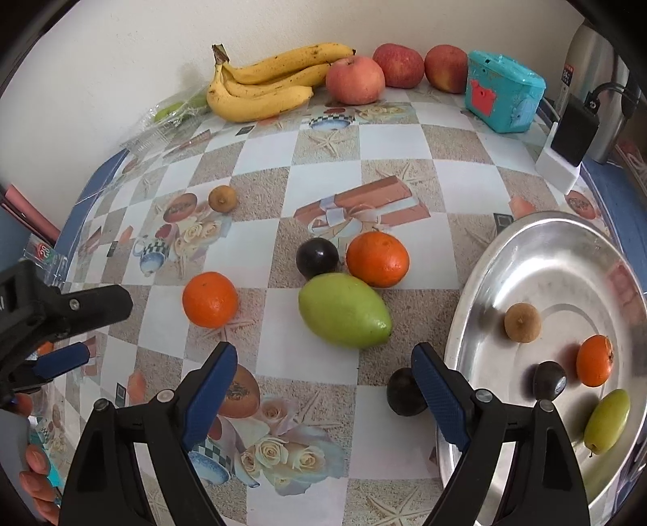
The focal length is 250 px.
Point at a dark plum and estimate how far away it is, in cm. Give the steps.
Position in the image: (317, 257)
Endpoints: (296, 263), (337, 250)
Size in the image = sqrt((337 - 296)^2 + (263 - 250)^2) = 43 px
Real size ≈ 2.7 cm
Depth = focal length * real size / size in the image = 250 * 2.7 / 43 = 15.7 cm
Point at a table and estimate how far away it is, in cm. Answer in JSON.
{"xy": [404, 162], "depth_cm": 19.4}
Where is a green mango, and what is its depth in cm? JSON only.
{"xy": [344, 310], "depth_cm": 12.3}
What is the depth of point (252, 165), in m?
0.232
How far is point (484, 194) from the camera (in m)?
0.167
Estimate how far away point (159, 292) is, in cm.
19.7
